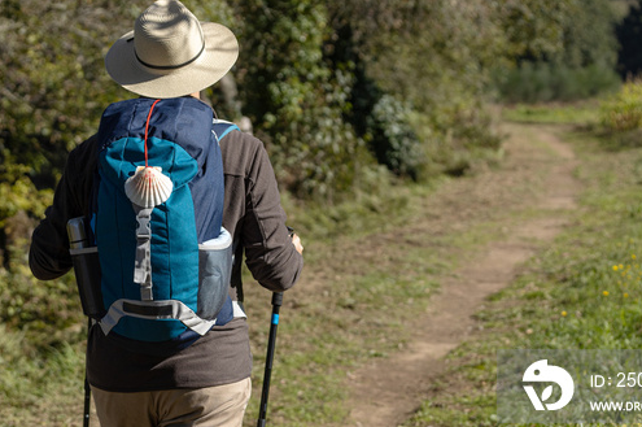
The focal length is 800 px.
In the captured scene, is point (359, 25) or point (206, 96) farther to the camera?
point (359, 25)

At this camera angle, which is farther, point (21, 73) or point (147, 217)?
point (21, 73)

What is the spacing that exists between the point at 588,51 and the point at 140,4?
38.5 meters

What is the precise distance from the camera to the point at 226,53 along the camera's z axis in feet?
8.21

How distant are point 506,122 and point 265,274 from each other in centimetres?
2773

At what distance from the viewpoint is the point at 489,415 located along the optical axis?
14.6 feet

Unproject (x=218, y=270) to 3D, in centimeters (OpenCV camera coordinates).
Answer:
(-28, 15, 218)

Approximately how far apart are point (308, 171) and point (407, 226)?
1.88 metres

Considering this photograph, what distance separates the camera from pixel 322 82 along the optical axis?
469 inches

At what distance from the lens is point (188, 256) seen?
6.94 ft

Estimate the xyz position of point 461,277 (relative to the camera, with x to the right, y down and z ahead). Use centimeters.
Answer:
(138, 63, 803)

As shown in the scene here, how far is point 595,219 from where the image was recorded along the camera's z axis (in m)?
9.77

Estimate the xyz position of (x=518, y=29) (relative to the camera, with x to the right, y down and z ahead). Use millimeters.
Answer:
(4802, -4494, 19704)

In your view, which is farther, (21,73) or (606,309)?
(21,73)

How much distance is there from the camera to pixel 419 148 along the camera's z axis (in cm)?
1440

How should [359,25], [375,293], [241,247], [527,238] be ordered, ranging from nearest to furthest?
[241,247] → [375,293] → [527,238] → [359,25]

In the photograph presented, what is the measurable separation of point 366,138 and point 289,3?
11.1 feet

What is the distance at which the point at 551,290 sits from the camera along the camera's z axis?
22.5 ft

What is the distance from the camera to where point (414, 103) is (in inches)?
609

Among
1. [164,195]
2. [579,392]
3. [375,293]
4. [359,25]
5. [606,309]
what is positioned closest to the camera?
[164,195]

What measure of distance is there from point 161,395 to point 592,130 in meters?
23.4

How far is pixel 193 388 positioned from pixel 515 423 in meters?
2.52

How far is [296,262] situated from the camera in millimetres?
2427
